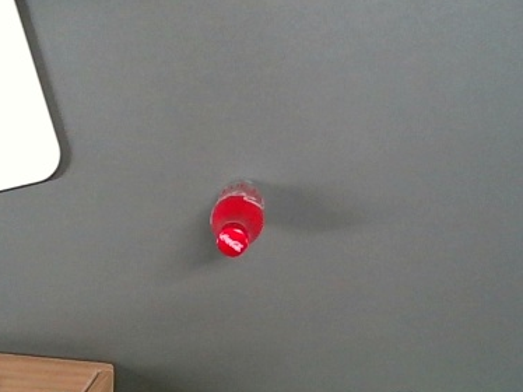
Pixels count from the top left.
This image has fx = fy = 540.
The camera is 61.5 cm above the table.
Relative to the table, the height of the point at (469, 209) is 0.0 cm.
